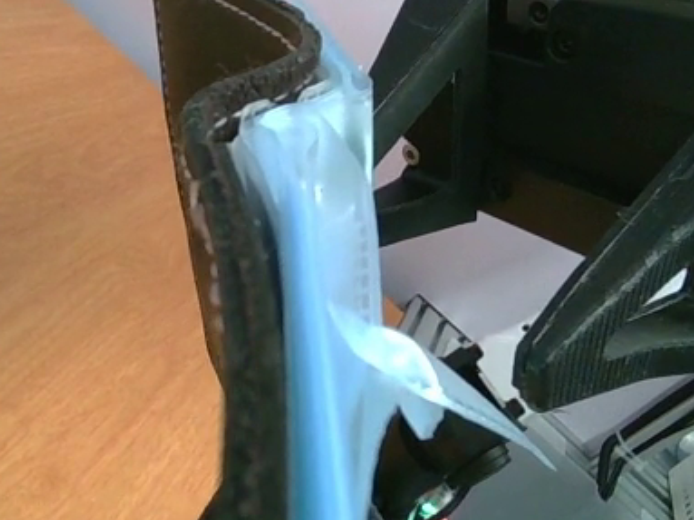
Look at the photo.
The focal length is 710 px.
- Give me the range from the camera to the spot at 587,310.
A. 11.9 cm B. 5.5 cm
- A
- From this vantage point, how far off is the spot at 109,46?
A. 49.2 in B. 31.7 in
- B
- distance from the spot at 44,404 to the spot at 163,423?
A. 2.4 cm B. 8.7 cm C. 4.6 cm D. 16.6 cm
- B
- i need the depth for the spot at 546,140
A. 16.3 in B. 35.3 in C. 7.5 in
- C
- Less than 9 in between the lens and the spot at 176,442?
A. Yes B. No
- B
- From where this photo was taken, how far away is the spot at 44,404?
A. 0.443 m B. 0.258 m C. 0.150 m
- A
